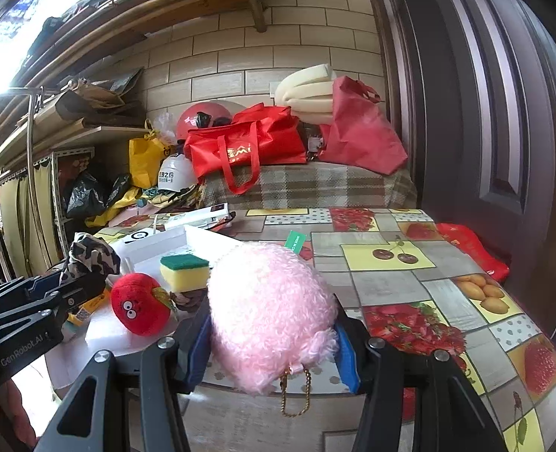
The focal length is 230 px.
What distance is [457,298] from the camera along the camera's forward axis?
9.24 inches

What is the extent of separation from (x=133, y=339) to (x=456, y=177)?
0.97 meters

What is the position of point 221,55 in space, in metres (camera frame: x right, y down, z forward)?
(-0.269, -0.854, 0.896)

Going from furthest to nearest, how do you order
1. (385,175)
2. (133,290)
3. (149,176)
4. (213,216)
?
(149,176)
(385,175)
(213,216)
(133,290)

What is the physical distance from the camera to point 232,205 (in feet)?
2.54

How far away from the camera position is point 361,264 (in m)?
0.35

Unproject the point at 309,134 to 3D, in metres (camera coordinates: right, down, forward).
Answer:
(0.127, -0.362, 0.859)

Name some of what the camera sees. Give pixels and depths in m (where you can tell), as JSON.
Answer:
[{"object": "box", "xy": [149, 243], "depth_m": 0.372}, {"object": "red plush tomato", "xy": [139, 309], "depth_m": 0.175}, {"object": "yellow-green sponge", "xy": [184, 271], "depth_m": 0.209}, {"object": "fluffy pink plush", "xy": [269, 307], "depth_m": 0.087}, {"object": "scarf", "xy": [92, 254], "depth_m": 0.126}, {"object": "red packet", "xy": [473, 250]}]

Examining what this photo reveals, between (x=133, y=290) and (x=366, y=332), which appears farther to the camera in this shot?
(x=133, y=290)

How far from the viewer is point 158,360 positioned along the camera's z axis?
62mm

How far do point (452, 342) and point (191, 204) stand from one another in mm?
871

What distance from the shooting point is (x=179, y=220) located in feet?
1.55

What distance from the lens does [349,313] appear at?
9.65 inches

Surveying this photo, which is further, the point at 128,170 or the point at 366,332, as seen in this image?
the point at 128,170

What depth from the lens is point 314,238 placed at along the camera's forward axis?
0.46 meters

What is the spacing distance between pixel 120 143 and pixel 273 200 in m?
0.92

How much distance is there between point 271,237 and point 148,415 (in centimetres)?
44.5

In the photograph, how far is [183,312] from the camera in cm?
23.3
